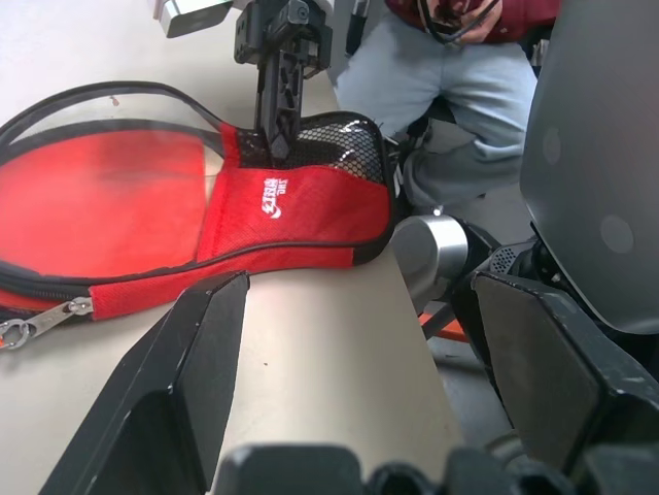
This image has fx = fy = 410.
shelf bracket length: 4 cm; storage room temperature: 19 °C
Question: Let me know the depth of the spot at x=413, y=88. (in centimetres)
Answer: 87.7 cm

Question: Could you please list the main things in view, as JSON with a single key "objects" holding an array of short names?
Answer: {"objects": ["red and black zip-up case", "pale tabletop", "black gripper jaws", "black gripper on another arm", "person in light blue jeans", "grey panel"]}

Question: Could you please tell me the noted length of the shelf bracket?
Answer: 4 cm

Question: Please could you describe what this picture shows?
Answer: A red and black zip-up case lies on a pale tabletop, with a black gripper reaching its mesh end, another gripper's dark jaws in the foreground, and a person in light blue jeans in the background.

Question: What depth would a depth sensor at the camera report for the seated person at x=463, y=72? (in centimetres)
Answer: 84.9 cm

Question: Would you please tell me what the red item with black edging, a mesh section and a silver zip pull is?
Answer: A zip-up carrying case

